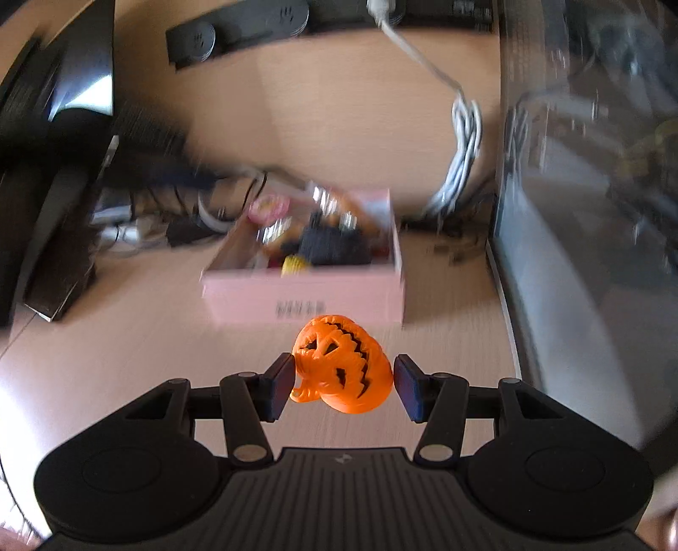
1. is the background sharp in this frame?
No, the background looks soft and blurry.
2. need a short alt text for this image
A black robot gripper above a wooden desk, with a pink box of odds and ends behind it.
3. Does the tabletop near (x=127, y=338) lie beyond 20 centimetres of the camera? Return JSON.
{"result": true}
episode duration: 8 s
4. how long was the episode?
8 s
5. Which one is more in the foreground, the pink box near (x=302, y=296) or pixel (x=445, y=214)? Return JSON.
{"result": "pink box near (x=302, y=296)"}
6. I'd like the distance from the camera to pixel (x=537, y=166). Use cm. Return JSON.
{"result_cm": 23.7}
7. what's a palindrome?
It's a word or phrase that reads the same forwards and backwards, like "level".
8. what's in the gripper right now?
an orange jack-o'-lantern toy
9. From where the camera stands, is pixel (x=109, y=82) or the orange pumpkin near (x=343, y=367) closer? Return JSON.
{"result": "orange pumpkin near (x=343, y=367)"}
